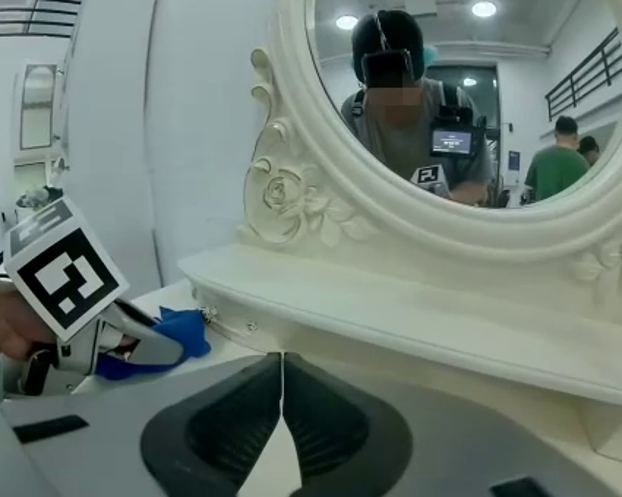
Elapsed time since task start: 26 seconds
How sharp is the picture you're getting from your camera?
Somewhat soft, but clear enough

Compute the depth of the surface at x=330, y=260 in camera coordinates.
12.3 inches

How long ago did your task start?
26 seconds ago

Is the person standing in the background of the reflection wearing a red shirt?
No, the shirt is green.

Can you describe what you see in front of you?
I see a white dressing table with an ornate framed mirror reflecting a person in headgear, a second gripper with a black-and-white marker cube holding something blue on the left, and my own dark gripper fingers at the bottom.

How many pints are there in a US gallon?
8 pints

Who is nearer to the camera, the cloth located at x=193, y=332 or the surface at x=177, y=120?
the cloth located at x=193, y=332

